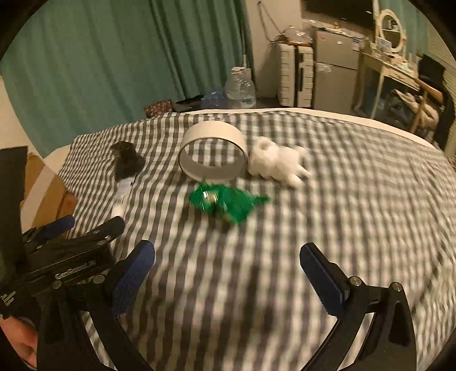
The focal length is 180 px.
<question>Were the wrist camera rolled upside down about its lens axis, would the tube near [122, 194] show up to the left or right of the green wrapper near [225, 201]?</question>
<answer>Right.</answer>
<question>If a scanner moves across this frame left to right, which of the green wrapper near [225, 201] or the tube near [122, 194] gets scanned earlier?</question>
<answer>The tube.</answer>
